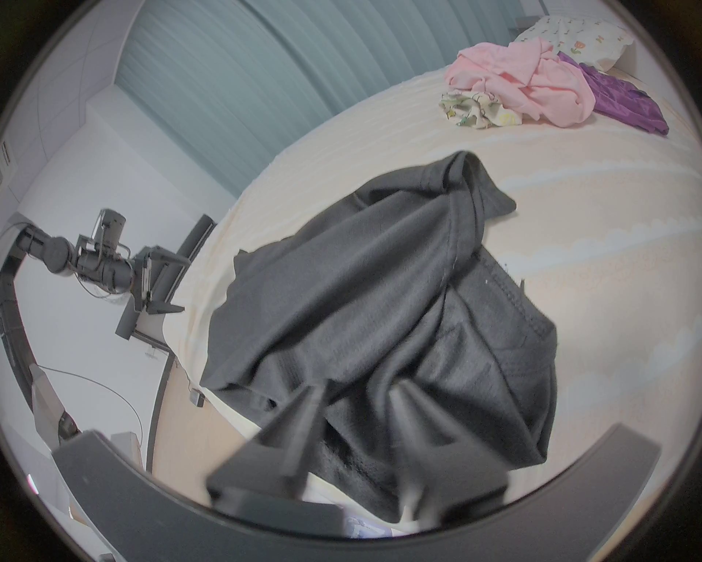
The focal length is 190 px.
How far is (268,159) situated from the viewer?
1.662m

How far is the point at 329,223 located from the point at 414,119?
0.305 m

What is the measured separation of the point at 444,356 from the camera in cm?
8.4

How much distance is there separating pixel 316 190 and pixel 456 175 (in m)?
0.255

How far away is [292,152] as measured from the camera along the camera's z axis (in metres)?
0.853

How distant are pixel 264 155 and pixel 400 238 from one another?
215.9 cm

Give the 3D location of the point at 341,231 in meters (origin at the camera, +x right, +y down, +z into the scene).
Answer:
(-0.007, -0.038, 0.142)

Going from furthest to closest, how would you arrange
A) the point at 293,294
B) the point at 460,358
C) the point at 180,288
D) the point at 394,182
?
the point at 180,288
the point at 293,294
the point at 394,182
the point at 460,358

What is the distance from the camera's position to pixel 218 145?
59.29 inches

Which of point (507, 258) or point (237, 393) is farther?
point (237, 393)

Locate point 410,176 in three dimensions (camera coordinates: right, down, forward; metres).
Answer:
(0.045, -0.079, 0.128)

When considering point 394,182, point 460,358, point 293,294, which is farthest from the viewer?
point 293,294

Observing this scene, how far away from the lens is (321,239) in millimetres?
149

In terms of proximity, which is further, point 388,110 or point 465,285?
point 388,110

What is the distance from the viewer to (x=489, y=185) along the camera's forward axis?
0.364ft

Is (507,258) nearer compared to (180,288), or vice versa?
(507,258)

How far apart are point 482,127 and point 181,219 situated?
2.689 m

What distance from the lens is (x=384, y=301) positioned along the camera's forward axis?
10.5 centimetres

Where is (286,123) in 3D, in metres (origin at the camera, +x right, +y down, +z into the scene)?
(-0.562, -1.375, 1.310)

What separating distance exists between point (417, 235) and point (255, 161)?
227.9cm

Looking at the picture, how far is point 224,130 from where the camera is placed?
1358mm

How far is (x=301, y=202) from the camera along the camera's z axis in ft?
1.040

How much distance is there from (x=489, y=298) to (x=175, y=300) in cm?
94.1
